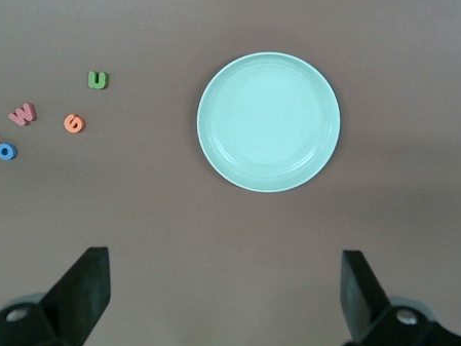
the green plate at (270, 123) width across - 0.200 m.
